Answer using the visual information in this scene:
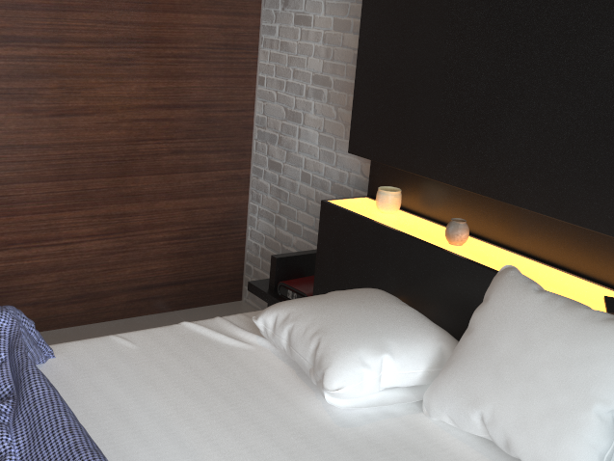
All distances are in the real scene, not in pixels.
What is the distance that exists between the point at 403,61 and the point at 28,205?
5.40 feet

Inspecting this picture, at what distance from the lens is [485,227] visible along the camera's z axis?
276 cm

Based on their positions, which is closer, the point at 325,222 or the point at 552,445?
the point at 552,445

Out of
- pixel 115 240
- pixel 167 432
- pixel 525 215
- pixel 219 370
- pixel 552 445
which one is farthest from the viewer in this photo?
pixel 115 240

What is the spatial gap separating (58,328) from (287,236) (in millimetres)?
1083

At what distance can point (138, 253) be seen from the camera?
12.4 feet

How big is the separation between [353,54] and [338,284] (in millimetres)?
922

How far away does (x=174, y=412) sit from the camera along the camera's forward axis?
2.17 m

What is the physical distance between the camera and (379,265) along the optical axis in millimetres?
2853

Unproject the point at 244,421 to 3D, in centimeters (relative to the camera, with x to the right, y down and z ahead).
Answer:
(-16, 48, 216)

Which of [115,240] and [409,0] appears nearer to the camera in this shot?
[409,0]

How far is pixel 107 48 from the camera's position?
3.44 m

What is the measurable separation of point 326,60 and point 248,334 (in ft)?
4.31

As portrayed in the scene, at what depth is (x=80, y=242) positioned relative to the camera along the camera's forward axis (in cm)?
360

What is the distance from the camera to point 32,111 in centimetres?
333

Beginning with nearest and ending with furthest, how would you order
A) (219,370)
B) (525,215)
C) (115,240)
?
(219,370)
(525,215)
(115,240)

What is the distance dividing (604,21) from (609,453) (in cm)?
105

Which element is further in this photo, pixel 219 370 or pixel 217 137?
pixel 217 137

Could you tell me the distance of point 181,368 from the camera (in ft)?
7.93

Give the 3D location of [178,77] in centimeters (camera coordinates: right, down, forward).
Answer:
(-56, -67, 366)

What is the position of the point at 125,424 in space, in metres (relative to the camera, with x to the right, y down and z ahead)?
(-0.45, 0.48, 2.09)

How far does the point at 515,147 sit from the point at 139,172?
1783mm

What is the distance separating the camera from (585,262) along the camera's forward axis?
2469 millimetres
